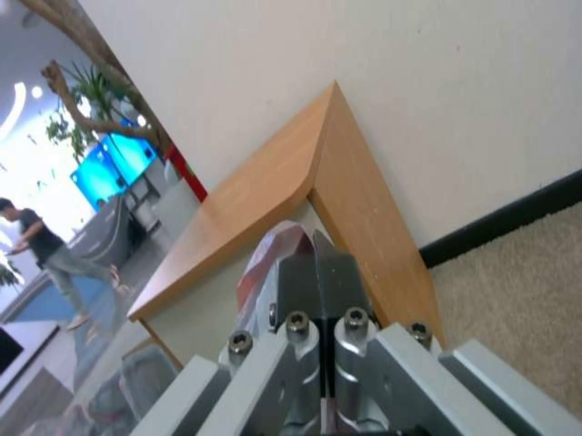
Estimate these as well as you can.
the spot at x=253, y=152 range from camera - 71.4 cm
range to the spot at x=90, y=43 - 97.0 cm
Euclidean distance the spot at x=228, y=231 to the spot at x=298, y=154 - 12.9 cm
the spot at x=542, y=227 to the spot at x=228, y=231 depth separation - 21.3 cm
